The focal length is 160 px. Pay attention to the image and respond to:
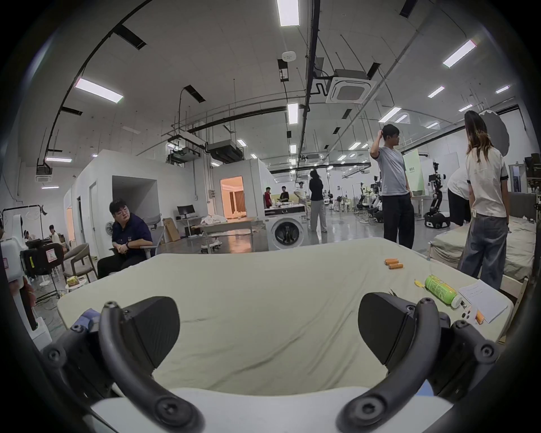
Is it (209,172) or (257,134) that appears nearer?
(209,172)

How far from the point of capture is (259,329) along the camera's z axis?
1.291 feet

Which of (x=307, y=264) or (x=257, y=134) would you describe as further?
(x=257, y=134)

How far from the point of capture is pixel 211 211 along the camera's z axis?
7022mm

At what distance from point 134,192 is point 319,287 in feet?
24.017

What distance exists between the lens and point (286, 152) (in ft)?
28.819

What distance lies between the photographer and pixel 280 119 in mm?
7258

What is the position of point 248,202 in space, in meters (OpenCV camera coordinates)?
(-1.032, -0.670, 7.282)

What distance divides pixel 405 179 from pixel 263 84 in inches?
224.52

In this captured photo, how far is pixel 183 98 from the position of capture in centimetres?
439.1

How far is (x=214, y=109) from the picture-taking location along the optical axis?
555.9 centimetres

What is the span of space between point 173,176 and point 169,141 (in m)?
1.525

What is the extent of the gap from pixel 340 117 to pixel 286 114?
3.031 metres

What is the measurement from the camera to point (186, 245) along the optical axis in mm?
4575

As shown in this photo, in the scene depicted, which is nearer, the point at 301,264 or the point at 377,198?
the point at 301,264

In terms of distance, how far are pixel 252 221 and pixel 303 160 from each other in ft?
23.215

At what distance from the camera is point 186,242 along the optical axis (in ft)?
15.975

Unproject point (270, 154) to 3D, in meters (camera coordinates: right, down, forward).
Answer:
(-0.030, -3.625, 8.938)

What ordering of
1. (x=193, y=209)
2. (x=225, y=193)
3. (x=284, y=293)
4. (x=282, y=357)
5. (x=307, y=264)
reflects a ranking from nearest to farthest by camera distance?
(x=282, y=357)
(x=284, y=293)
(x=307, y=264)
(x=193, y=209)
(x=225, y=193)

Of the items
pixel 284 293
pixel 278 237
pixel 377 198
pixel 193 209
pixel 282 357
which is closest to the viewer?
pixel 282 357

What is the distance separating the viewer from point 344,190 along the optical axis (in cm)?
787.8

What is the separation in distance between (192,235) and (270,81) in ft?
21.410

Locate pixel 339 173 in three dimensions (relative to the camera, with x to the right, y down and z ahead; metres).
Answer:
(3.665, -2.294, 7.848)
